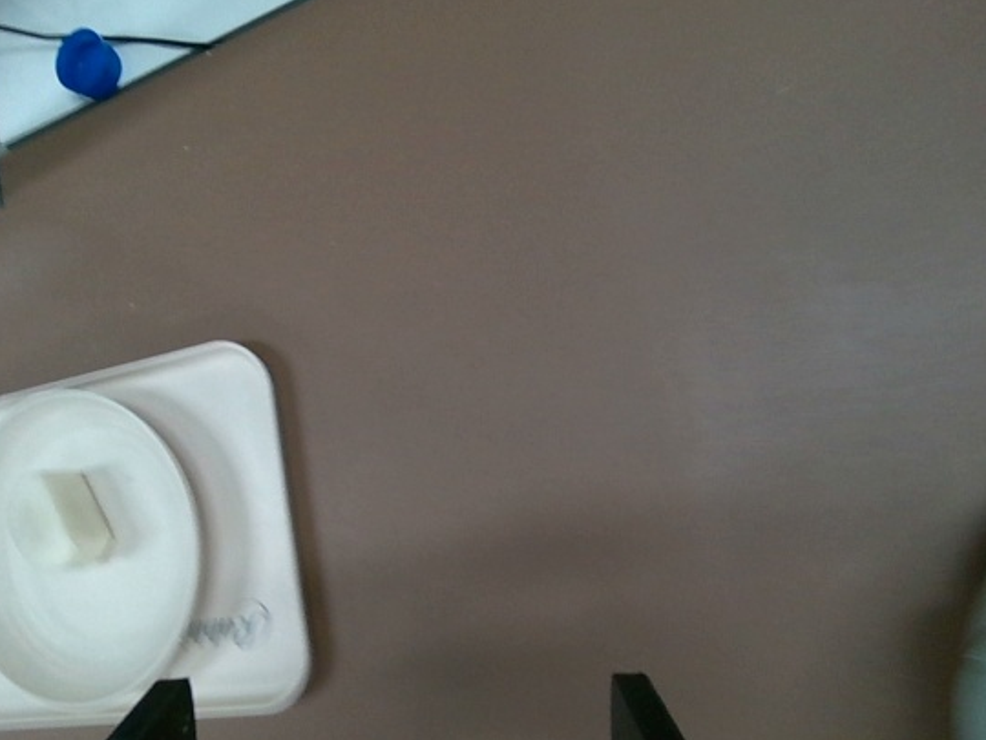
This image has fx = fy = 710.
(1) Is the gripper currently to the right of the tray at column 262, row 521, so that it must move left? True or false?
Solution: True
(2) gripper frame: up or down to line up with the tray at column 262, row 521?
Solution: down
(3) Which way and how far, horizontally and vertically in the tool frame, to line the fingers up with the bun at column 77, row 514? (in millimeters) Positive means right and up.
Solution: [-230, -29]
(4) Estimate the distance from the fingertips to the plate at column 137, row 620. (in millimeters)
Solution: 346
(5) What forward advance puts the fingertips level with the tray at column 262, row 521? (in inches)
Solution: 10.1
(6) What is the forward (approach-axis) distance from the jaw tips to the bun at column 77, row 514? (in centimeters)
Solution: 29.7
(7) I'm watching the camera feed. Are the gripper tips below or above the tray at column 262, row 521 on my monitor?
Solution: Below
